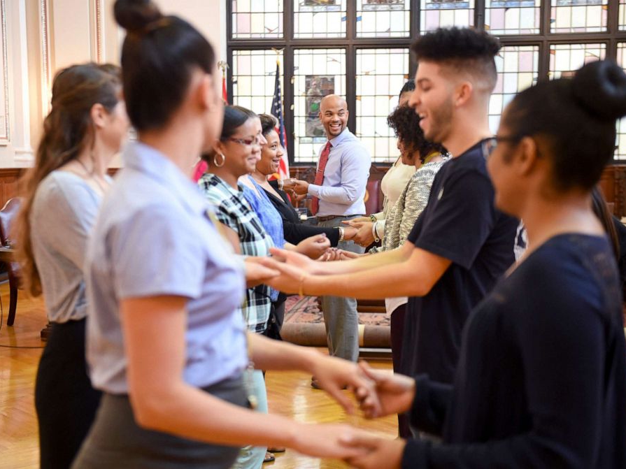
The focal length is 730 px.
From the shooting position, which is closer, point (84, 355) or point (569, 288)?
point (569, 288)

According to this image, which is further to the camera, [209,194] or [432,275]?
[209,194]

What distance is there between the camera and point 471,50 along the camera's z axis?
2154 millimetres

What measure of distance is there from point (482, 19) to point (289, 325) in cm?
665

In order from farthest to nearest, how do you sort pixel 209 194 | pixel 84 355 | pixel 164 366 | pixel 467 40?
pixel 209 194
pixel 467 40
pixel 84 355
pixel 164 366

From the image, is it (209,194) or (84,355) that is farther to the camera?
(209,194)

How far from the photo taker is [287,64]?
1054 cm

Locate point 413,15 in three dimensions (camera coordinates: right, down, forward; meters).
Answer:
(1.42, -3.10, 10.36)

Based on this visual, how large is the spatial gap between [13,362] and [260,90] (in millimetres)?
6311

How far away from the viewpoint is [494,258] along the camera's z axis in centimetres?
202

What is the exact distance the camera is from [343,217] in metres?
5.52

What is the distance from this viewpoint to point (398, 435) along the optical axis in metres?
3.86

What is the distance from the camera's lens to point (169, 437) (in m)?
1.14

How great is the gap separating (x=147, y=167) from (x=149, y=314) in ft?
0.75

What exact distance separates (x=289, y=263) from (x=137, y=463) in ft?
3.92

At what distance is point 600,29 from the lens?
10.4 meters

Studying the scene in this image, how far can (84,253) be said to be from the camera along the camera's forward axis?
178 cm

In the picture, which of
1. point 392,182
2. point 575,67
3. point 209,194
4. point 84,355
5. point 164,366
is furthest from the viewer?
point 575,67

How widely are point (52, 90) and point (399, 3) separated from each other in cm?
908

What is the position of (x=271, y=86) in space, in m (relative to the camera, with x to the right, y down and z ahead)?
(-0.61, -2.15, 10.62)

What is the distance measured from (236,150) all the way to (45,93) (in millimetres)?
7293

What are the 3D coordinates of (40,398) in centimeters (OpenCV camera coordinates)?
(-68, 41, 183)

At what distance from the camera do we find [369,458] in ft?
4.07
